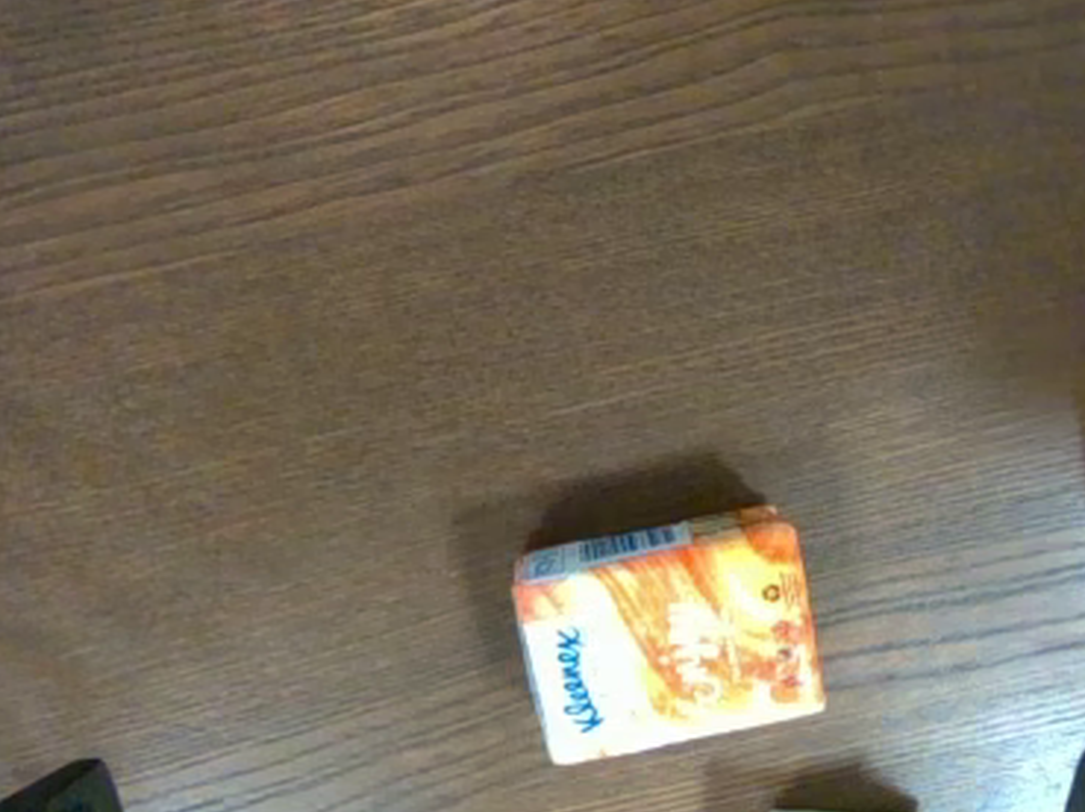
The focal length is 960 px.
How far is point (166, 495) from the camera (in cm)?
26.1
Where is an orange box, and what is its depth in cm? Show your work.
Pixel: (663, 613)
Opposite edges: (526, 662), (809, 607)
Size in pixels = √((809 − 526)² + (662 − 607)²) = 288 px
Physical size ≈ 7.5 cm
Depth = focal length × physical size ÷ size in pixels = 960 × 7.5 ÷ 288 = 25.0 cm
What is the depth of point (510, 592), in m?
0.271
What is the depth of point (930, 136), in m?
0.251
